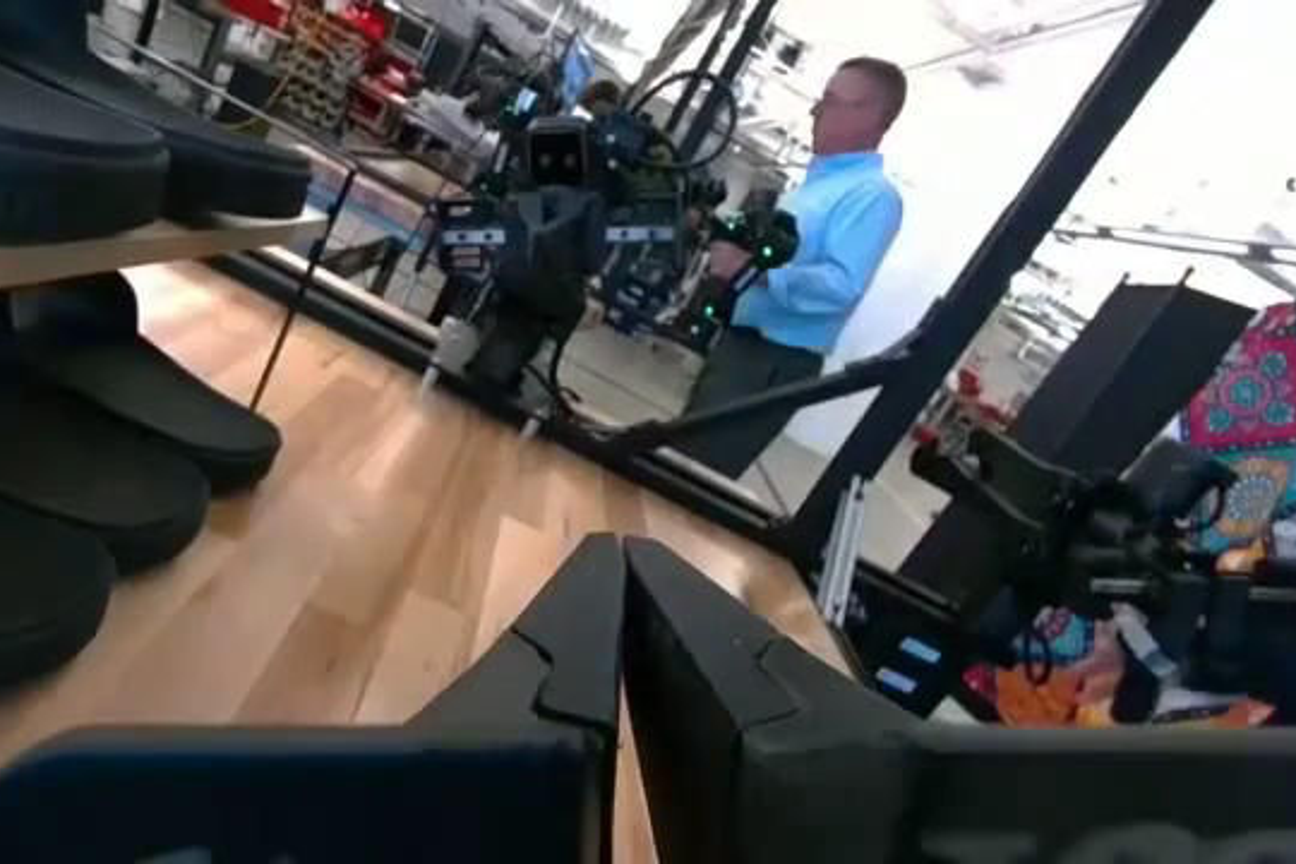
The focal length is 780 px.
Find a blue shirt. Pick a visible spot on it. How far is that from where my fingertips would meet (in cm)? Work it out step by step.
Where the fingertips would meet: at (634, 575), depth ≈ 11.0 cm
Blue shirt: at (848, 205), depth ≈ 193.1 cm
Ahead = object depth − fingertip depth = 193.1 − 11.0 = 182.1 cm
Right of the fingertips ≈ 70.3 cm
Down from the fingertips ≈ -60.3 cm
Straight-line distance = √(ahead² + right² + down²) = √(182.1² + 70.3² + (-60.3)²) = 204.3 cm
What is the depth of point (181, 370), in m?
0.46
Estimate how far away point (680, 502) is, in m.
0.79
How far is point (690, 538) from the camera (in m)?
0.72
